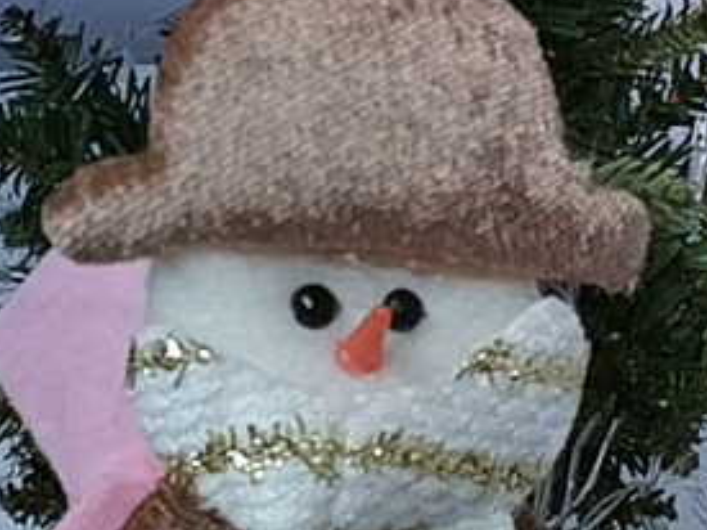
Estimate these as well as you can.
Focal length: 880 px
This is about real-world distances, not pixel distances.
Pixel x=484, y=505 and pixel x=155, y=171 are 4.9 cm apart.
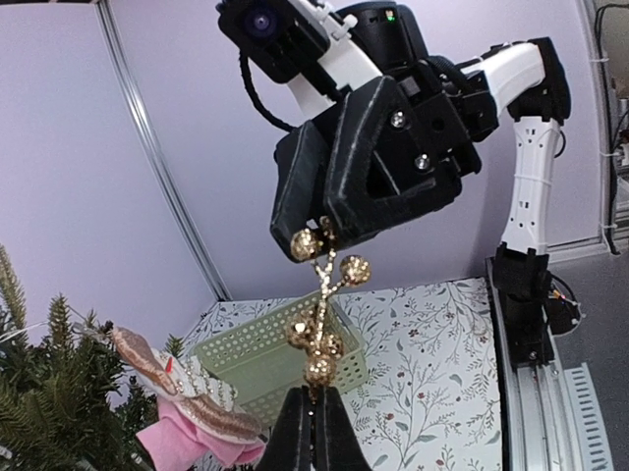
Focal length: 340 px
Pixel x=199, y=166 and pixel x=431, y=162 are 75.8 cm apart.
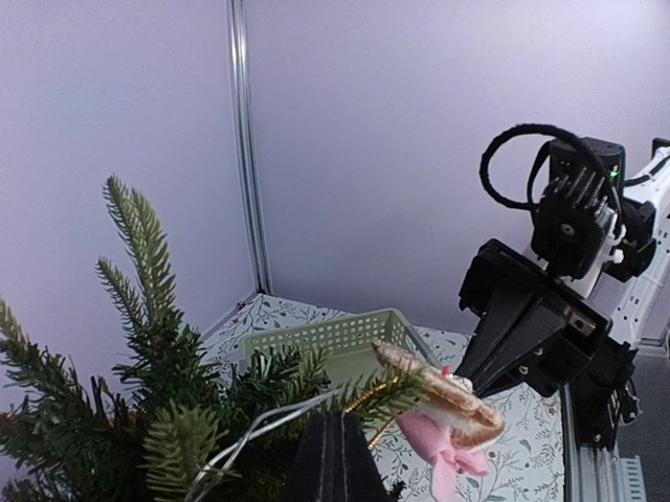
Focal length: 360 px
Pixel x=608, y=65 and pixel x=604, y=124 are 11.2 cm apart.
